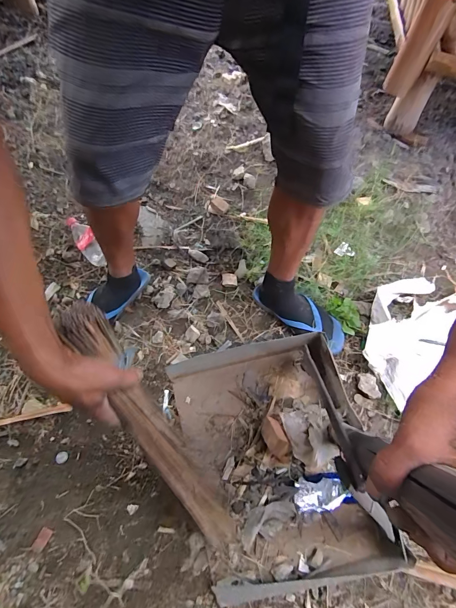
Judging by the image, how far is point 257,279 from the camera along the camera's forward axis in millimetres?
955

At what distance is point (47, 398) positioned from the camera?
78.4 cm

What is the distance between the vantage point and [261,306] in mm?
904

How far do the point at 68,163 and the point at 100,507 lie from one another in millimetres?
1088

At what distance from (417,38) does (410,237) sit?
581 millimetres

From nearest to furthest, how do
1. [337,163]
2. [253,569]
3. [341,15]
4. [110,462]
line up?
[341,15] < [337,163] < [253,569] < [110,462]

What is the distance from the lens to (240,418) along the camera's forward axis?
0.732 meters

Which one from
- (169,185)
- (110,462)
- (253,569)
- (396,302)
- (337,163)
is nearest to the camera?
(337,163)

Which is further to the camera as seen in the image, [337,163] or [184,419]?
[184,419]

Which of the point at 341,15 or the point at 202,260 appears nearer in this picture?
the point at 341,15

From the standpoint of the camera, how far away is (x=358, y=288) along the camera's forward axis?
93.7 cm

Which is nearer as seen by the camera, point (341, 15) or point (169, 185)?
point (341, 15)

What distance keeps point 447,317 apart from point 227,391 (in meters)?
0.614

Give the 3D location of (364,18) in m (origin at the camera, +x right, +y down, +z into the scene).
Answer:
(0.171, -0.357, 0.421)

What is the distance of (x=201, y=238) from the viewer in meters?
1.052

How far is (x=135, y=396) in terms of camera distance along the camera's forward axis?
43.3cm

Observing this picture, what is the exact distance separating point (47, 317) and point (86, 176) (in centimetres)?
29.4

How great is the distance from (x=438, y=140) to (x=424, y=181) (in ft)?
0.916

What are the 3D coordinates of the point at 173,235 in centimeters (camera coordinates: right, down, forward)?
(-16.9, -21.4, 104.6)

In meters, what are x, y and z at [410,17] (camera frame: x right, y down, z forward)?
(0.601, -0.943, 1.106)

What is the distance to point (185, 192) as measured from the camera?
1150 millimetres

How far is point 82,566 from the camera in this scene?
645 mm

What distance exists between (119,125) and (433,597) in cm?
99.5
